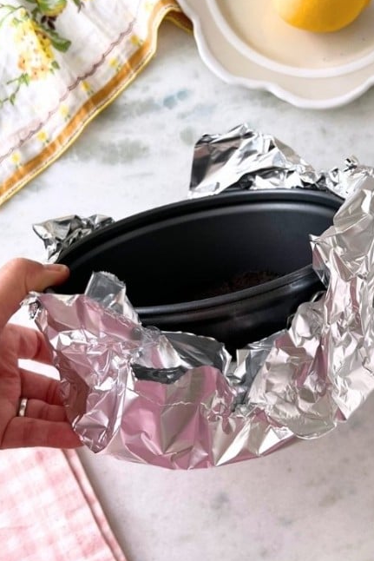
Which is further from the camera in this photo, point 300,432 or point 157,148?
point 157,148

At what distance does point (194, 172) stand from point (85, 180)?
136mm

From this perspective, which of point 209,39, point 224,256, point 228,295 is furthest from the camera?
point 209,39

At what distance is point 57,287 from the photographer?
607 mm

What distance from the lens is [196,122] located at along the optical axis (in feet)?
2.66

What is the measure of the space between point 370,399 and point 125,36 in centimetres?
43

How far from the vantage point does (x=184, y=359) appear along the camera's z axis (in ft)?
1.78

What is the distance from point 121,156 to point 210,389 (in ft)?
1.10

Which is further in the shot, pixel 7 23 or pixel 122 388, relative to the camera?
pixel 7 23

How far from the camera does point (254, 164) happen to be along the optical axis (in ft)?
2.28

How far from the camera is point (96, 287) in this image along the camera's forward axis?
55 centimetres

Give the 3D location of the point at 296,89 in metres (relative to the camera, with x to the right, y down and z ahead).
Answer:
(0.10, -0.18, 0.78)

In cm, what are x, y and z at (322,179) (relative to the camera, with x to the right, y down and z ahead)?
(11, -8, 65)

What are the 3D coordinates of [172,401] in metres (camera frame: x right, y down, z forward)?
(-0.01, 0.08, 0.56)

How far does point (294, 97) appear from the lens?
30.5 inches

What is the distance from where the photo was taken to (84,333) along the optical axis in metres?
0.55

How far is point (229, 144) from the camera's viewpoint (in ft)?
2.34

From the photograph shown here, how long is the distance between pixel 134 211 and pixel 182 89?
0.13m

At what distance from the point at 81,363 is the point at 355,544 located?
12.4 inches

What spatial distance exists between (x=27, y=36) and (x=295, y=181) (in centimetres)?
32

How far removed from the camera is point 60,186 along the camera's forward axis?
2.66 ft

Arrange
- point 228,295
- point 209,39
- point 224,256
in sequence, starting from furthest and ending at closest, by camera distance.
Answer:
point 209,39 → point 224,256 → point 228,295

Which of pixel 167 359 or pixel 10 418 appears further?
pixel 10 418
